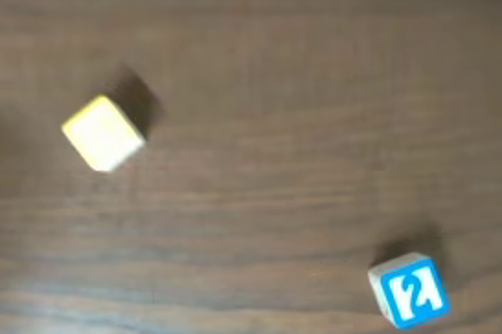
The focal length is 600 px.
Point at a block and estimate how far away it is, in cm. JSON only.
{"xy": [405, 278], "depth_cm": 31.1}
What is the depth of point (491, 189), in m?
0.34
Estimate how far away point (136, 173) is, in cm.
35.2
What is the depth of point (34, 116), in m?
0.36
